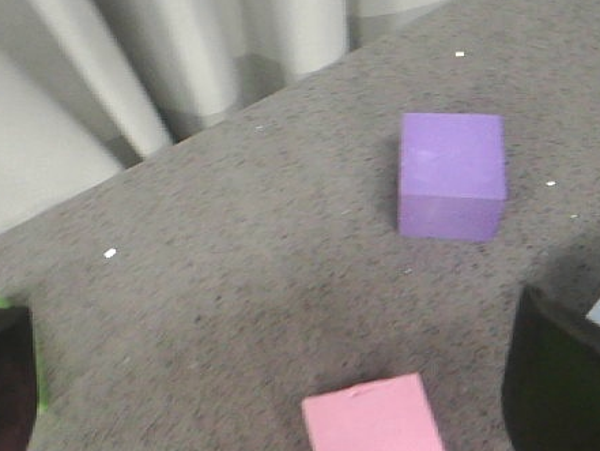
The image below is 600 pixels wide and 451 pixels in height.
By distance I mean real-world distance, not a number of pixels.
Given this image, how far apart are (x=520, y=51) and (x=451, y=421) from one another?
0.279 m

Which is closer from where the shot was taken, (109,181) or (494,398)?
(494,398)

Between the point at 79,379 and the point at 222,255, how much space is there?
0.392 ft

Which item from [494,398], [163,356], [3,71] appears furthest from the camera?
[163,356]

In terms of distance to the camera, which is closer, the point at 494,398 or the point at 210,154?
the point at 494,398

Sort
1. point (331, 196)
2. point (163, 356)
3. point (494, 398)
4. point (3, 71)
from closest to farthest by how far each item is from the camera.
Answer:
point (3, 71) → point (494, 398) → point (163, 356) → point (331, 196)

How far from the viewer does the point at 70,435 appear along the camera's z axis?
1.338 feet

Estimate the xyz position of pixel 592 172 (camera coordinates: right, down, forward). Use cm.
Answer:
(19.5, -3.6, 45.7)

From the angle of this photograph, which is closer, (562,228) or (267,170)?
(562,228)

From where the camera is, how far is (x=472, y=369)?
406 millimetres

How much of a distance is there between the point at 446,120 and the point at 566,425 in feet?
1.124

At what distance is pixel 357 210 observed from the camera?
1.502ft

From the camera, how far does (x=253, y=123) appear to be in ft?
1.637

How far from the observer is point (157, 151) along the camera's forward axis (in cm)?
49.8

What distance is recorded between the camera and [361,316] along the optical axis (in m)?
0.425

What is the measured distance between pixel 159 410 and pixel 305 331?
101 millimetres

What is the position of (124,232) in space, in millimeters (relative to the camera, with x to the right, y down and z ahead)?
(-124, 5, 467)

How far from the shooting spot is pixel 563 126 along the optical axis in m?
0.475

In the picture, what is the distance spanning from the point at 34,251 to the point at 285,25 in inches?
9.59

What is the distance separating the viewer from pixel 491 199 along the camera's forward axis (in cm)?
38.9

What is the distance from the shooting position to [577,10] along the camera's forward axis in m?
0.520

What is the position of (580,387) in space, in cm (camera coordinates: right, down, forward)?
(3.4, 2.0, 8.5)

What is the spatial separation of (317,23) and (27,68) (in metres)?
0.207
